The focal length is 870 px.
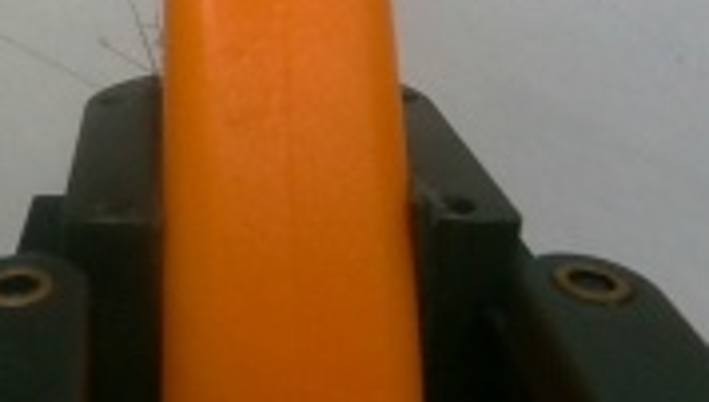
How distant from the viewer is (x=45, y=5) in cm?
23.7

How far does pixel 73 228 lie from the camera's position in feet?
0.24

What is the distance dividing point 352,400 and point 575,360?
1.8 centimetres

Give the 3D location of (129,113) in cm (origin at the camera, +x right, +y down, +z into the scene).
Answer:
(-2.5, -1.0, 9.4)

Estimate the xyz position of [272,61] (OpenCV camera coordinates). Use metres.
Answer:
(-0.008, -0.013, 0.081)

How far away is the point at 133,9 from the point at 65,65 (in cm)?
2.6

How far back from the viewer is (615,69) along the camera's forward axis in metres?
0.21

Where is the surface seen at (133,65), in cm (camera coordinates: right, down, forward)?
(-5.9, -3.6, 22.4)

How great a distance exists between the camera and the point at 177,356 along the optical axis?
74 millimetres

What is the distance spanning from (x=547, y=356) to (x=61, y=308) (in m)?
0.04

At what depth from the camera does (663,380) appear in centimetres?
6.6

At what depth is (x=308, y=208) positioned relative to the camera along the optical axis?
0.08m

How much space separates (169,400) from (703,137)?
16.0 centimetres

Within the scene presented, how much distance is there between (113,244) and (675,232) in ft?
0.47

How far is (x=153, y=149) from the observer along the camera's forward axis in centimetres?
8.7

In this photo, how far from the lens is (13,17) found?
235 millimetres

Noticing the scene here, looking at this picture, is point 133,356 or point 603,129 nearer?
point 133,356

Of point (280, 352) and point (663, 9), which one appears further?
point (663, 9)

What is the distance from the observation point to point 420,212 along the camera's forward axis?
8.0cm

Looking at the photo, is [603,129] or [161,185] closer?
[161,185]
